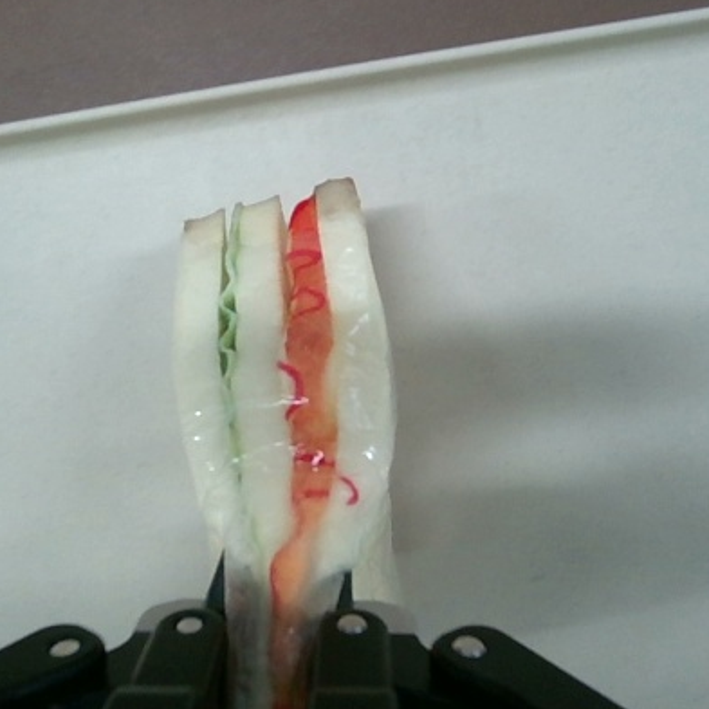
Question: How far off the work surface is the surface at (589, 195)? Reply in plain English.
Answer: Relative to the work surface, the height of the surface at (589, 195) is 0.0 in.

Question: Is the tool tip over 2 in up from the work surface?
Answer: Yes

